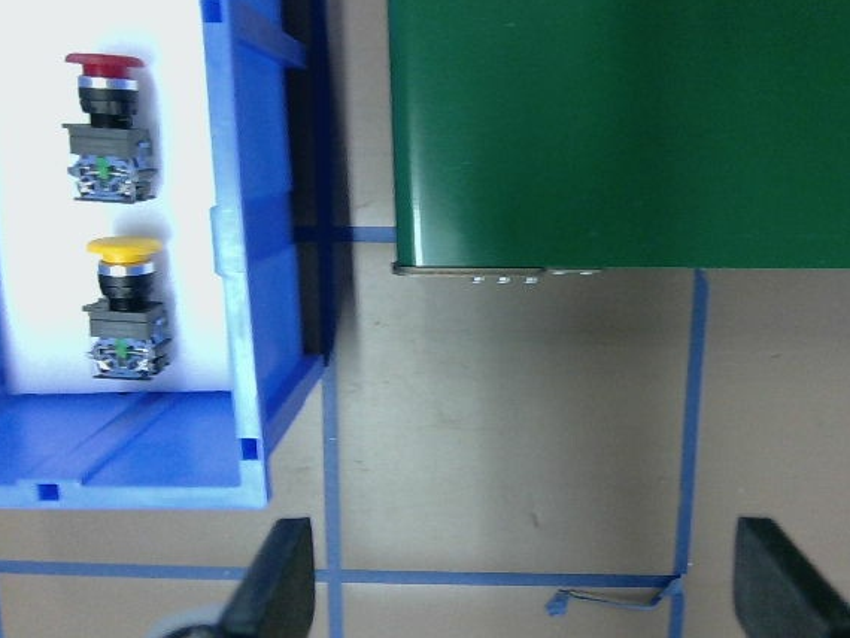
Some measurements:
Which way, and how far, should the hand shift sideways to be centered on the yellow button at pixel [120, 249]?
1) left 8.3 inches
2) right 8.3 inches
1
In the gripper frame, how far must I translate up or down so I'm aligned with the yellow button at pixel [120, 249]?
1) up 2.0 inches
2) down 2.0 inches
1
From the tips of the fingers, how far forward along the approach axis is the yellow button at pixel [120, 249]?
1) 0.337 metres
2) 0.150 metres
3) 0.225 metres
3
